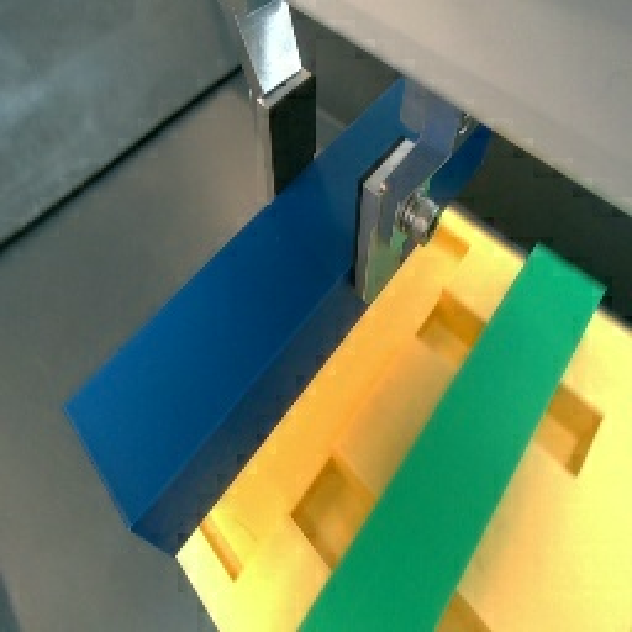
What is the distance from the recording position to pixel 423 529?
0.153 m

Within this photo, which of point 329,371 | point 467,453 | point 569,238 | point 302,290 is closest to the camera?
point 302,290

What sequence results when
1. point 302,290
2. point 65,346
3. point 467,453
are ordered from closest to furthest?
1. point 302,290
2. point 467,453
3. point 65,346

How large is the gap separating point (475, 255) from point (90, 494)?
275 millimetres

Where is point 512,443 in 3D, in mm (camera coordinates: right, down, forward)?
(88, 41, 165)

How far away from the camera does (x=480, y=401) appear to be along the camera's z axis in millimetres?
175

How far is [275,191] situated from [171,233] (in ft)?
0.747

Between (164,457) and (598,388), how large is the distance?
21.4cm

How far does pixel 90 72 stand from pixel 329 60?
0.786 feet

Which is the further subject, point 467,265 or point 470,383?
point 467,265

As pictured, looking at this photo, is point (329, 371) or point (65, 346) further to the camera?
point (65, 346)

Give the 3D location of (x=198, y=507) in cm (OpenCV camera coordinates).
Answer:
(-3.5, 4.6, 12.3)

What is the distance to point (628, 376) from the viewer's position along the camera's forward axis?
203mm

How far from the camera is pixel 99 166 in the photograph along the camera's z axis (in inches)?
15.11

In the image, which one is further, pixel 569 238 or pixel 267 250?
pixel 569 238

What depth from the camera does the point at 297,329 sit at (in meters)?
0.125

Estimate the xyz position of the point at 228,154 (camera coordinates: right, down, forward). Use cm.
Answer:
(-8.2, -12.3, 38.9)

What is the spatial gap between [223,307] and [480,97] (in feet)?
0.292

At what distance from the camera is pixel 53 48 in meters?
0.368

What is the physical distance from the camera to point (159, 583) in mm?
224

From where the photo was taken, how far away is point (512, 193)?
0.294 m

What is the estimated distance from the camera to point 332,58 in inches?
14.97

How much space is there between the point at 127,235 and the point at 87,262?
3.8cm
